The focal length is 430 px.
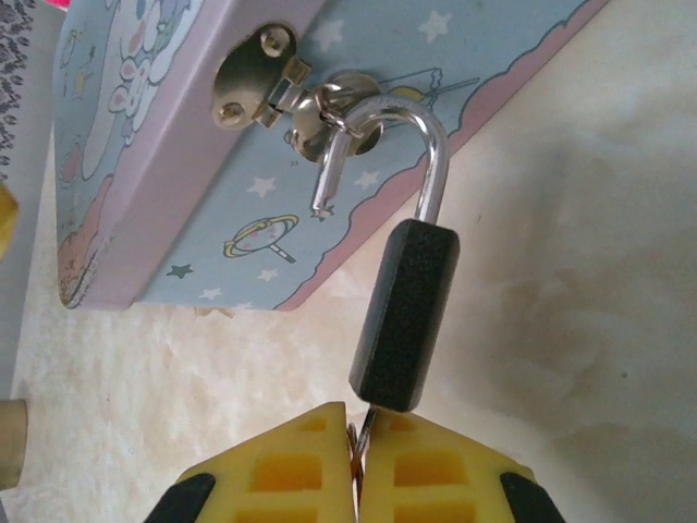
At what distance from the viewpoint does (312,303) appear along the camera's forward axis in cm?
15.8

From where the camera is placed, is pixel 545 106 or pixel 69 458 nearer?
pixel 545 106

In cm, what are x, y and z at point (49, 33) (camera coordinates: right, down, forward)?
(-45.1, -35.1, 63.9)

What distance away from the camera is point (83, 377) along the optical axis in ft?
1.136

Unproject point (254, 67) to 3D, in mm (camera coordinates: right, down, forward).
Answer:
(-16, -34, 73)

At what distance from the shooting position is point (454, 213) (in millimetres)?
119

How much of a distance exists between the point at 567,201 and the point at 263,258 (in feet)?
0.273

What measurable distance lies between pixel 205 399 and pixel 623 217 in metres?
0.185

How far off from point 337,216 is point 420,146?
31 millimetres

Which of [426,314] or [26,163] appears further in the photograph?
[26,163]

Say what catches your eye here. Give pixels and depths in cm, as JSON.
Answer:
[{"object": "pale blue cartoon tin", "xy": [141, 163], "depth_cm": 8.8}, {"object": "padlock", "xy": [405, 315], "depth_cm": 6.6}, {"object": "silver shackle", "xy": [432, 163], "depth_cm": 8.0}, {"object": "thin key", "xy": [366, 427], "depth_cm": 7.9}]

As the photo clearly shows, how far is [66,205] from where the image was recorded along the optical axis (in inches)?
5.05

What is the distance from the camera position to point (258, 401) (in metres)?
0.173

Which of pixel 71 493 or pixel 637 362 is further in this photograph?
pixel 71 493

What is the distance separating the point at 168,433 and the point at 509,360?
194 millimetres

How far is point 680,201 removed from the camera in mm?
83

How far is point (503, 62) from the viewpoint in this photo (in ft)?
0.329

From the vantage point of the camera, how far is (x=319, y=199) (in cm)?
8.7
